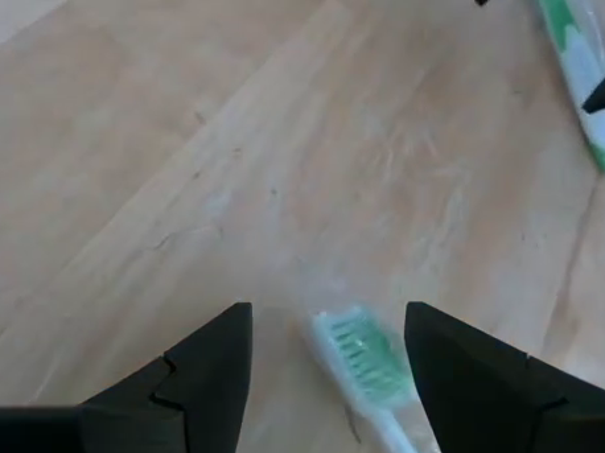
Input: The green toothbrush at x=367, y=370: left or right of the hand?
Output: right
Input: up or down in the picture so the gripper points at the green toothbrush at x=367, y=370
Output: down
